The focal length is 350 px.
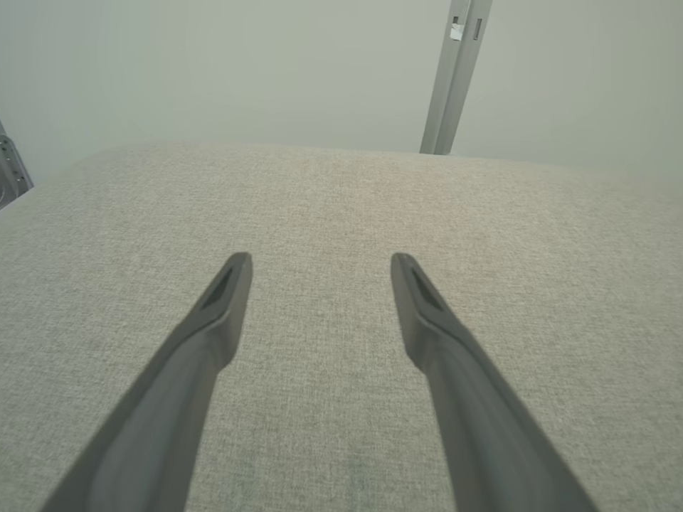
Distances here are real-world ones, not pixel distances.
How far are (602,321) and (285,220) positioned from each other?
0.233 metres

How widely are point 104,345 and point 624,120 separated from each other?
0.953m

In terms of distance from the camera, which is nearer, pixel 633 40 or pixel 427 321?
pixel 427 321

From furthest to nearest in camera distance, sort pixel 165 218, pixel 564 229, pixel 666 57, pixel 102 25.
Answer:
pixel 666 57
pixel 102 25
pixel 564 229
pixel 165 218

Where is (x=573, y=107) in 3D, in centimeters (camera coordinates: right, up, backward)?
(46.5, 29.8, -71.4)

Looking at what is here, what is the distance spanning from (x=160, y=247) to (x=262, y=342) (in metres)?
0.122

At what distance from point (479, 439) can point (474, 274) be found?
20.6 cm

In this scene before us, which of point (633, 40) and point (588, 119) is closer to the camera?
point (633, 40)

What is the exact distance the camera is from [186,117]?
710mm

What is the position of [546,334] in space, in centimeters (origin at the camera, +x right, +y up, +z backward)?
(12.5, -4.8, -22.2)

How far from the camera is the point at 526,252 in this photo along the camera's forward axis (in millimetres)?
280

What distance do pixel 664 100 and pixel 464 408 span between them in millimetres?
948

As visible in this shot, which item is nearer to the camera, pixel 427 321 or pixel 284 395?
pixel 427 321

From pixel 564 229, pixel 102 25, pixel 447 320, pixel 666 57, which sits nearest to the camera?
pixel 447 320

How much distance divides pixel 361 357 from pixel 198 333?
0.139 metres

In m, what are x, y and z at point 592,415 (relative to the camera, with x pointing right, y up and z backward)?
(0.129, -0.082, -0.188)

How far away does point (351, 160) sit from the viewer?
1.355 ft

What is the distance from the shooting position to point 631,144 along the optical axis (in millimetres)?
761

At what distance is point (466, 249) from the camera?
0.910ft

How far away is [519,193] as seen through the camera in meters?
0.364

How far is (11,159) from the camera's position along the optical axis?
74.6 centimetres

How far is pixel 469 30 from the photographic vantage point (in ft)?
2.055

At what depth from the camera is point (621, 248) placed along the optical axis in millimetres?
296
